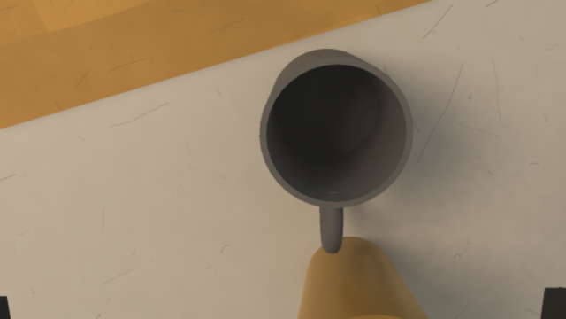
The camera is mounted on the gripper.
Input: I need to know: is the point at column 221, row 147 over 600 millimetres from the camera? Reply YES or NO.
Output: NO
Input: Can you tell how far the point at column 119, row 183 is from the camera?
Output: 333 millimetres
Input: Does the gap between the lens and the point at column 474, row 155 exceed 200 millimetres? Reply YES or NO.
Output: YES
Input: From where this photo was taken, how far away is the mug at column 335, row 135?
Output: 317 millimetres
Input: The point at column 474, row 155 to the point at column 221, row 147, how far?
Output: 154 millimetres
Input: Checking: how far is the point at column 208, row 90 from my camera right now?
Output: 317 millimetres
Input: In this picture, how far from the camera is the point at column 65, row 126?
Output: 325 millimetres
